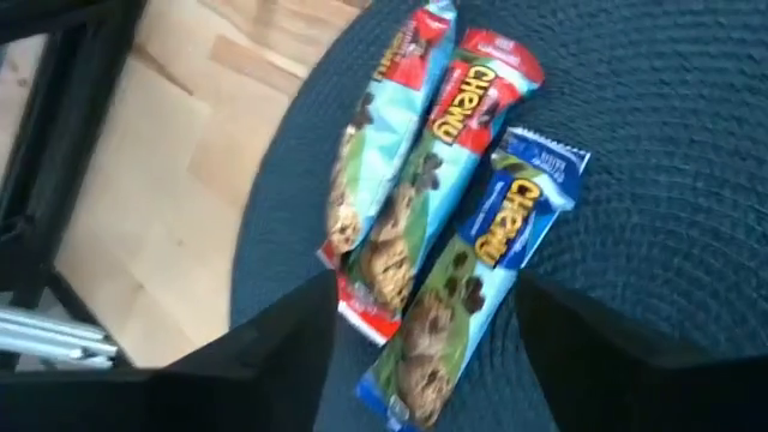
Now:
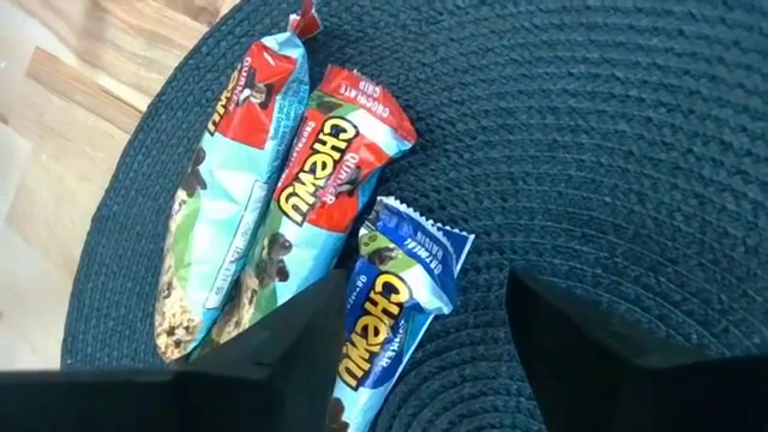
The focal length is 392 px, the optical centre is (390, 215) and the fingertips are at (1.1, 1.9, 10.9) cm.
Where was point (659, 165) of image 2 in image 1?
[757, 94]
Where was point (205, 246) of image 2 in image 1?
[371, 166]
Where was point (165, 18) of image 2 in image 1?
[323, 4]
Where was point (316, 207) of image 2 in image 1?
[463, 131]
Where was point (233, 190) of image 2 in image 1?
[394, 123]
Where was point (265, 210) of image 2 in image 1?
[417, 139]
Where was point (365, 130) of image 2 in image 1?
[502, 73]
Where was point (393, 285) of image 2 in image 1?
[526, 187]
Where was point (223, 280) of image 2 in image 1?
[382, 194]
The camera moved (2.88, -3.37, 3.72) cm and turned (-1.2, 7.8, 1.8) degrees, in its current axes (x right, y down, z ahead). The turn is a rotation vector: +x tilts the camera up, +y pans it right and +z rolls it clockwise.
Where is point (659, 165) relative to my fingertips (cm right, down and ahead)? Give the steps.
In image 1: (757, 94)
Lens distortion: small
Without the rotation = (757, 94) rotated by (1.2, -7.8, -1.8) degrees = (666, 89)
Shift in y = 89 - 165 = -76 px
Pixels from centre = 89 - 215 = -126 px
Depth = (focal length * move down - pixels from centre * move ahead) / shift = (392 * (-3.37) - (-126) * 3.72) / (-76) = (-1321.04 - (-468.72)) / (-76) = -852.32 / (-76) = 11.2 cm
Right of the camera = (x - centre x) * depth / focal length = (659 - 390) * 11.2 / 392 = 7.7 cm
Down from the camera = (y - centre y) * depth / focal length = (165 - 215) * 11.2 / 392 = -1.4 cm
From the fingertips = (right, down, depth) - fingertips = (7.7, -1.4, 11.2) - (1.1, 1.9, 10.9) = (6.6, -3.3, 0.3) cm
Would closing now pinch that exact spot? no
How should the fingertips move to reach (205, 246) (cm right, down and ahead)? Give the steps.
In image 1: (371, 166)
Lens distortion: small
Without the rotation = (371, 166) rotated by (1.2, -7.8, -1.8) degrees = (315, 158)
Shift in x = 315 - 205 = 110 px
Pixels from centre = 315 - 390 = -75 px
Depth = (focal length * move right - pixels from centre * move ahead) / shift = (392 * 2.88 - (-75) * 3.72) / 110 = (1128.96 - (-279)) / 110 = 1407.96 / 110 = 12.8 cm
Right of the camera = (x - centre x) * depth / focal length = (205 - 390) * 12.8 / 392 = -6.0 cm
Down from the camera = (y - centre y) * depth / focal length = (246 - 215) * 12.8 / 392 = 1.0 cm
From the fingertips = (right, down, depth) - fingertips = (-6.0, 1.0, 12.8) - (1.1, 1.9, 10.9) = (-7.1, -0.9, 1.9) cm
Would closing now pinch that exact spot? no
